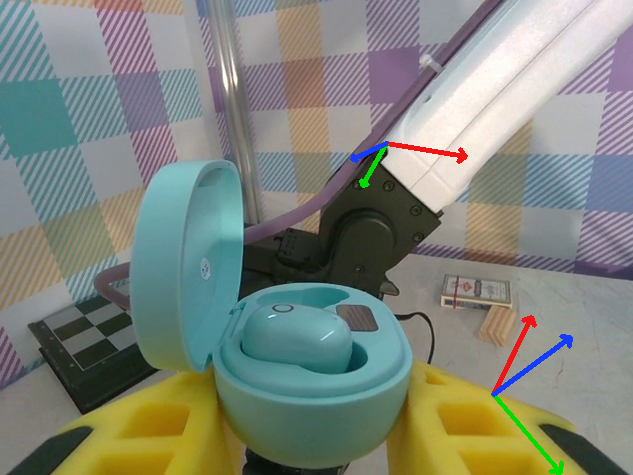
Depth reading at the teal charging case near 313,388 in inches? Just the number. 2.4
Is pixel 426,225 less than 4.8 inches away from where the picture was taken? No.
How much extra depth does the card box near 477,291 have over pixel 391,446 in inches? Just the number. 17.8
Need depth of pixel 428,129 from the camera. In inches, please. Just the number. 8.3
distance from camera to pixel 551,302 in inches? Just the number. 20.5
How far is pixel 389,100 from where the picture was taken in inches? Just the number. 27.0
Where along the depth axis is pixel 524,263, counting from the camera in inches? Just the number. 26.8
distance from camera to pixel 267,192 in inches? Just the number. 35.1
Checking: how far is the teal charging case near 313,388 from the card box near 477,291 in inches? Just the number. 20.6
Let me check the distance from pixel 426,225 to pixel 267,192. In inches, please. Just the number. 27.1
